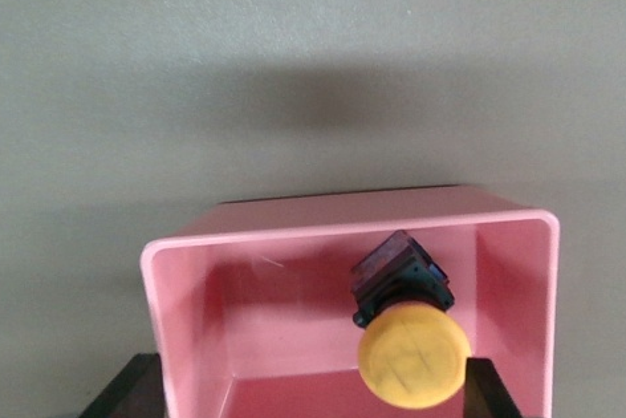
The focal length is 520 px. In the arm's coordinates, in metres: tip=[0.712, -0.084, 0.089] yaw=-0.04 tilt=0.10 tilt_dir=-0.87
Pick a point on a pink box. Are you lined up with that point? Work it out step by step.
Pink box: at (261, 393)
Going straight down, the gripper lands at: (315, 270)
Error right in the image ≈ -0.030 m
Error up in the image ≈ -0.060 m
Image right, in the arm's axes = (cos(yaw), sin(yaw)) = (cos(-0.04), sin(-0.04)) = (0.999, -0.040)
Image up, in the arm's axes = (-sin(yaw), cos(yaw)) = (0.040, 0.999)
Move = error right × image right + error up × image up = -0.030 × (0.999, -0.040) + (-0.060) × (0.040, 0.999) = (-0.032, -0.059) m
Goal = tip + move = (0.712, -0.084) + (-0.032, -0.059) = (0.680, -0.143) m
Length of the move = √((-0.032)² + (-0.059)²) = 0.067 m
Lined up (within 0.02 m)? 0.067 ≥ 0.02, so no
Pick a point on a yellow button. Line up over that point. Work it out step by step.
Yellow button: at (411, 357)
Going straight down, the gripper lands at: (315, 270)
Error right in the image ≈ 0.031 m
Error up in the image ≈ -0.002 m
Image right, in the arm's axes = (cos(yaw), sin(yaw)) = (cos(-0.04), sin(-0.04)) = (0.999, -0.040)
Image up, in the arm's axes = (-sin(yaw), cos(yaw)) = (0.040, 0.999)
Move = error right × image right + error up × image up = 0.031 × (0.999, -0.040) + (-0.002) × (0.040, 0.999) = (0.031, -0.003) m
Goal = tip + move = (0.712, -0.084) + (0.031, -0.003) = (0.743, -0.087) m
Length of the move = √(0.031² + (-0.003)²) = 0.031 m
Lined up before moving (within 0.02 m)? 0.031 ≥ 0.02, so no
